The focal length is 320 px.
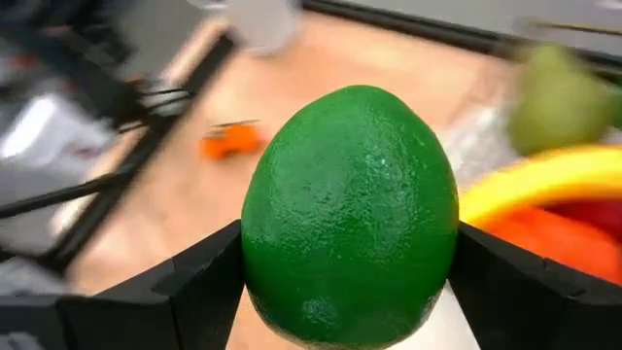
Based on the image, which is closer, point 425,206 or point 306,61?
point 425,206

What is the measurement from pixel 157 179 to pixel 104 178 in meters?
0.11

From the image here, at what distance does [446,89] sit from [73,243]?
2.535 feet

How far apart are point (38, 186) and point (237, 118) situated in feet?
10.67

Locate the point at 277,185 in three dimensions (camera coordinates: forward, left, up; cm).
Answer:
(8.4, 0.9, -0.2)

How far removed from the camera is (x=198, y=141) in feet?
2.02

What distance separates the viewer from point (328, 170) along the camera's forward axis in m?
0.08

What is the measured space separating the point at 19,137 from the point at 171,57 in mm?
1228

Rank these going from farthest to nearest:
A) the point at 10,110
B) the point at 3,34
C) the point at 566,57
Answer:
the point at 10,110, the point at 3,34, the point at 566,57

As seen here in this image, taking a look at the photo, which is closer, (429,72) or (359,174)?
(359,174)

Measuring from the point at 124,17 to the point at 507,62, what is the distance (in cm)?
431.3

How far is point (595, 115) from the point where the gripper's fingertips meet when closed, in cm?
22.6

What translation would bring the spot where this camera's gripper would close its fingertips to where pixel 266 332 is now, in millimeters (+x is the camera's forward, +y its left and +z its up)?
(287, 68, -178)

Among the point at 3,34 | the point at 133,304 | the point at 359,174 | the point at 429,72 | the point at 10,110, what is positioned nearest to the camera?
the point at 133,304

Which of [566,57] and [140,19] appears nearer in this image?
[566,57]

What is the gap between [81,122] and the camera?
6.701 feet

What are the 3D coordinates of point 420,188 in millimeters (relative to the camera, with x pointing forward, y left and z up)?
(79, -27, -3)

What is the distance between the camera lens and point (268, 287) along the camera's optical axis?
8.5 centimetres

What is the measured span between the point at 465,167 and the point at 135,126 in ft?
2.19

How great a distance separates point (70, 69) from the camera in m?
0.53

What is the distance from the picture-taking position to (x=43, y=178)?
9.332 feet

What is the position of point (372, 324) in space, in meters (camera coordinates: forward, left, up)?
(0.082, -0.016, -0.038)

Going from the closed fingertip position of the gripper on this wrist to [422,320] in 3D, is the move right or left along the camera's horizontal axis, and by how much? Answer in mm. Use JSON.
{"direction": "right", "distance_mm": 21}

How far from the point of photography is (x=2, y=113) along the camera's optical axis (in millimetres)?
2010

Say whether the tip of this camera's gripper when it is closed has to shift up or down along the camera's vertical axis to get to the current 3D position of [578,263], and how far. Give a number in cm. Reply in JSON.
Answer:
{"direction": "down", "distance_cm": 3.6}

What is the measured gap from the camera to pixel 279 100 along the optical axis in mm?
550

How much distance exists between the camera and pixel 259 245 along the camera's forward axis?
0.280 ft
